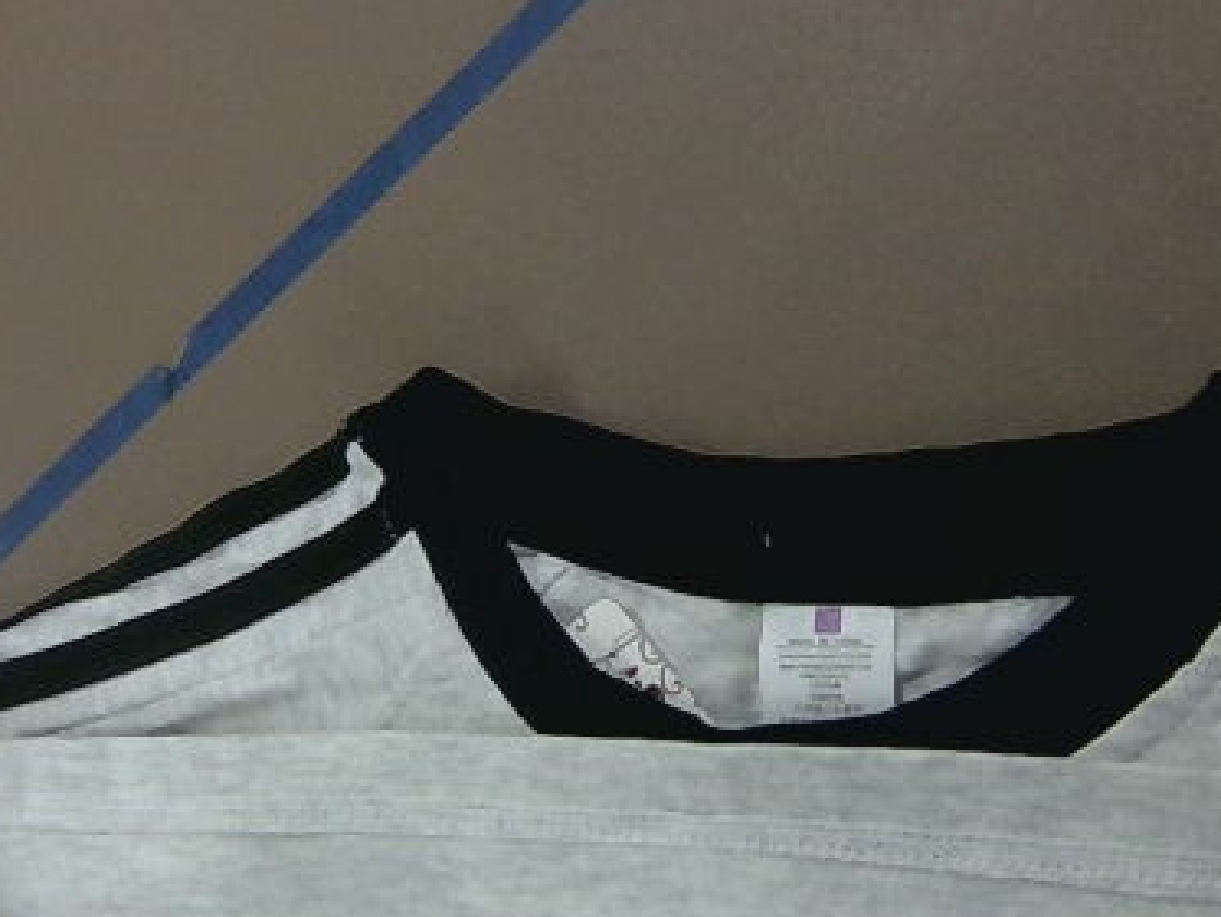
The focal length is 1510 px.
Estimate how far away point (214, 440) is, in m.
0.36
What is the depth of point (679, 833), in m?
0.29
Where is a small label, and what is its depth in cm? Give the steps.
Pixel: (826, 659)
Opposite edges: (761, 663), (892, 663)
Apparent span = 892 - 761 = 131 px
Real span ≈ 2.5 cm
Depth = focal length · real span / apparent span = 1510 · 2.5 / 131 = 28.8 cm
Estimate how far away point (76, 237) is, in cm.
38.7
